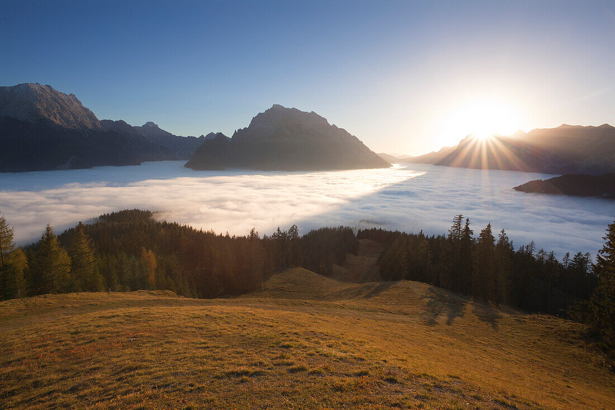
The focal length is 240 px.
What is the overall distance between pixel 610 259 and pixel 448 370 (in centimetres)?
2849

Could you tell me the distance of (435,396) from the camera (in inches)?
515

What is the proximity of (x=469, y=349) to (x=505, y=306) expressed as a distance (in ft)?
150

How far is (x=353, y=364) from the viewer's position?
1597 centimetres

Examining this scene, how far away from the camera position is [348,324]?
100ft

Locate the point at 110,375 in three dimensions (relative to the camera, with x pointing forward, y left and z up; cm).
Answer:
(1398, 1162, -1005)

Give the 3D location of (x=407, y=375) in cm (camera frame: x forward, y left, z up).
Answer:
(1500, -635, -1079)

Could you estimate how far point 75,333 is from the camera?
813 inches

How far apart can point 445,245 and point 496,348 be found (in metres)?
45.8

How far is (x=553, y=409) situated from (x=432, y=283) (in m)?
71.7

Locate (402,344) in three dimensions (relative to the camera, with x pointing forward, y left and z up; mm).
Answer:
(24750, -9952, -14534)

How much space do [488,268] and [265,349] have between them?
60442 millimetres

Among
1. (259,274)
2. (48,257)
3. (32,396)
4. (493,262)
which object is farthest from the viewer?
(259,274)

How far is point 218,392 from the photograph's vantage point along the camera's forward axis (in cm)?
1203

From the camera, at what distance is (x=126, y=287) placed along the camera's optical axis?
59844 millimetres

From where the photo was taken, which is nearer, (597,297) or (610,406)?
(610,406)

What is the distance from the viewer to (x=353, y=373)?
575 inches

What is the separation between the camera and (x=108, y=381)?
43.5 ft

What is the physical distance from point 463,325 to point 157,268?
7909 cm

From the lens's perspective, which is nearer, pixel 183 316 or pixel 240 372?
pixel 240 372

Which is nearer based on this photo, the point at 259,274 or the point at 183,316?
the point at 183,316

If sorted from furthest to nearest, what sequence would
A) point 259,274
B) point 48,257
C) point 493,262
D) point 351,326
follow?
point 259,274
point 493,262
point 48,257
point 351,326

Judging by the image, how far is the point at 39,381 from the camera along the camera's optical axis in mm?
13625
